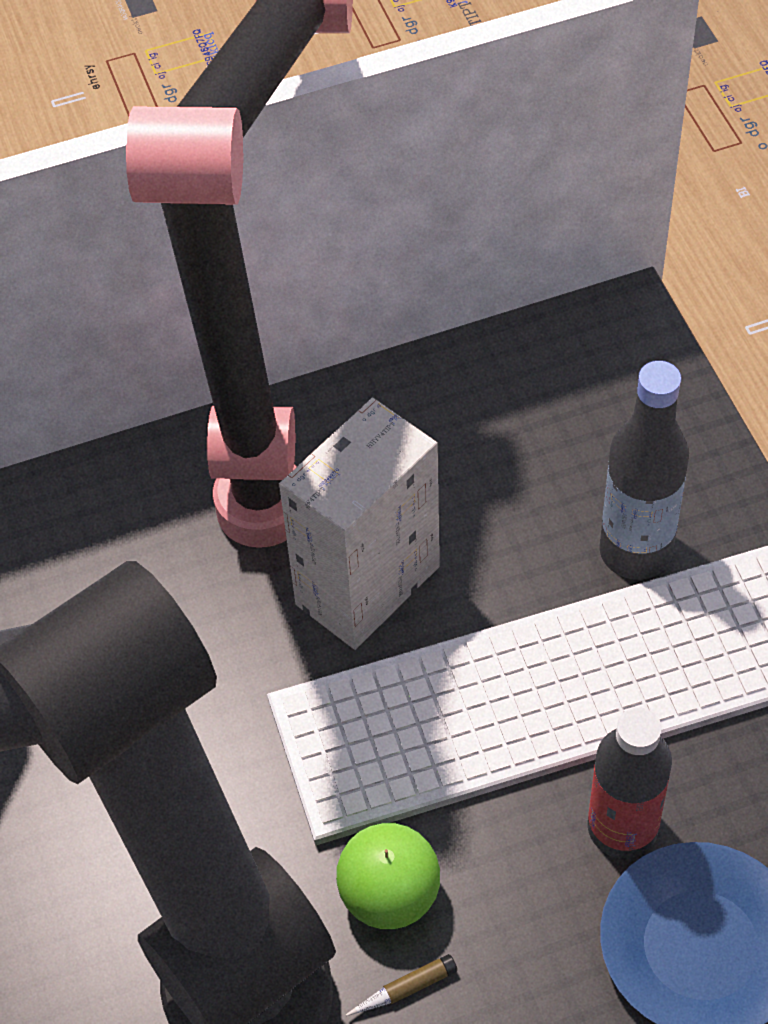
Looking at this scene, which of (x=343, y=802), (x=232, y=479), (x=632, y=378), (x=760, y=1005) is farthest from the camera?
(x=632, y=378)

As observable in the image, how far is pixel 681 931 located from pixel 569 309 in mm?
587

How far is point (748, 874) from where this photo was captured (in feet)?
4.746

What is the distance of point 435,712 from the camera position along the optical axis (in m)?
1.525

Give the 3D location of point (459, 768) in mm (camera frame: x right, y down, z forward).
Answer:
(57, 195, 1502)

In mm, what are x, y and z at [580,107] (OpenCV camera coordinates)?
(157, -323, 1580)

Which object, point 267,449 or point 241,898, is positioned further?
point 267,449

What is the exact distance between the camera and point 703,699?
152.4 cm

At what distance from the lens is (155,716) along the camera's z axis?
3.763 ft

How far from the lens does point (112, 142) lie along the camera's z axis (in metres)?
1.440

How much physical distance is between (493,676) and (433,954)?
22.5cm

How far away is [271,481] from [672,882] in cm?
44.4

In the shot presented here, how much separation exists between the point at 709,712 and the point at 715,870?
0.129 meters

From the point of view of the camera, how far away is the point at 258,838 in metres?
1.491

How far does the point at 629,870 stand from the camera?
1447 mm

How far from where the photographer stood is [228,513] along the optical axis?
161.1 cm

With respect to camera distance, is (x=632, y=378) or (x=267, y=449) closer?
(x=267, y=449)
